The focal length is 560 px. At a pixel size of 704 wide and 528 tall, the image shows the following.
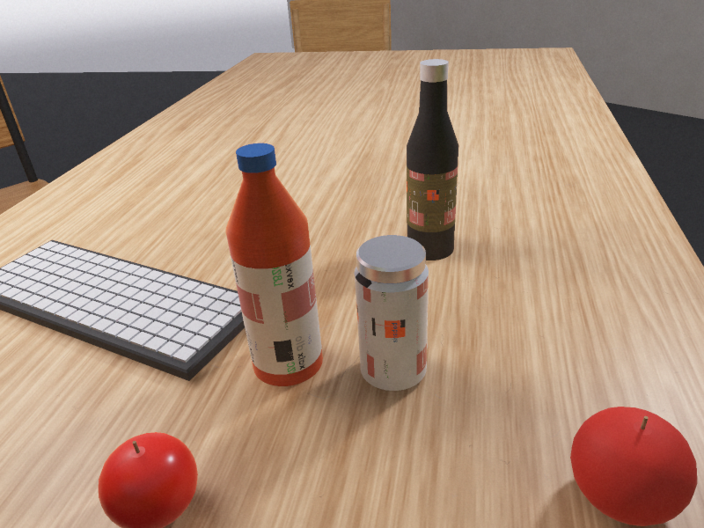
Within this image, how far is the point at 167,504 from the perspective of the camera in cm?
37.9

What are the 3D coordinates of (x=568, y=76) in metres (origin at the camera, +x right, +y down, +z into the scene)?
(0.537, -0.465, 1.380)

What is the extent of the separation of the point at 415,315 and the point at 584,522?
0.627 feet

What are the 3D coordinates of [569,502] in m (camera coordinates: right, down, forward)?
(0.158, 0.173, 0.405)

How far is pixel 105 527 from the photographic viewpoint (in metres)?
0.41

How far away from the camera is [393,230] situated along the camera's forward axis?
2.509ft

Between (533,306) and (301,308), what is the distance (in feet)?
0.88

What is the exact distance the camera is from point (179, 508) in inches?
15.26

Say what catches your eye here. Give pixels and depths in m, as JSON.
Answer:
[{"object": "keyboard", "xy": [122, 306], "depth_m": 0.616}, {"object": "bottle", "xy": [432, 166], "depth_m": 0.627}, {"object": "jar", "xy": [392, 311], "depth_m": 0.453}]

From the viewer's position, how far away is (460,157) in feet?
3.20

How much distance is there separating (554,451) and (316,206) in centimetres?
51.1

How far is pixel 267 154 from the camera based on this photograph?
16.76 inches

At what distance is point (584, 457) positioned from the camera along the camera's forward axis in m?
0.38

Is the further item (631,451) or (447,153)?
(447,153)

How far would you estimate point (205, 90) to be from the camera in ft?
4.80

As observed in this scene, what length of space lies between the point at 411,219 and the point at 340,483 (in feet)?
1.13

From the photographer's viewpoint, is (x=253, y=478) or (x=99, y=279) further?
(x=99, y=279)
